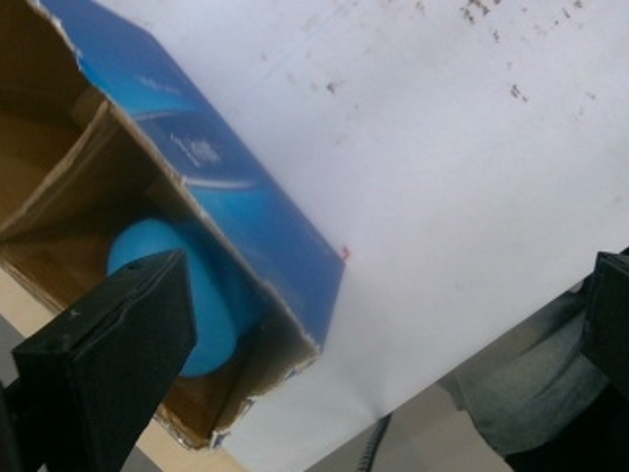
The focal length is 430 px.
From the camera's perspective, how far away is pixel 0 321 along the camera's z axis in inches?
47.14

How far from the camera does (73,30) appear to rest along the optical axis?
8.30 inches

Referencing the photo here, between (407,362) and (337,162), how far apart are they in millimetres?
190

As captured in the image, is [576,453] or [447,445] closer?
[576,453]

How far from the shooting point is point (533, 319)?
1.657 feet

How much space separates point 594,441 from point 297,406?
13.12 inches

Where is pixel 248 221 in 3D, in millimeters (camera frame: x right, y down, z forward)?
(-36, -8, 241)

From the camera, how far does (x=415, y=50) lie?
0.33m

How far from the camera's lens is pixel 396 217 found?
355 mm

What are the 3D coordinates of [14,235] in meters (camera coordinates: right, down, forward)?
(-0.151, -0.001, 0.224)

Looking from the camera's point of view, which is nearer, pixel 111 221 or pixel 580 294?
pixel 111 221

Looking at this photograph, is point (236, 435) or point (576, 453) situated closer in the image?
point (236, 435)

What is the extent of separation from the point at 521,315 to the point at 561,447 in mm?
234

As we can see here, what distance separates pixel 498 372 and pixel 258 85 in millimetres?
410

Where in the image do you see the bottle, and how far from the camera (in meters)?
(213,303), 0.212 meters

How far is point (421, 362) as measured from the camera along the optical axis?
38.0 cm

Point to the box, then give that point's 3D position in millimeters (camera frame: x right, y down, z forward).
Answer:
(225, 187), at (-50, -27, 246)

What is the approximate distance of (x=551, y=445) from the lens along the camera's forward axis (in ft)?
1.58

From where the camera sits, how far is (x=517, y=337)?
19.42 inches
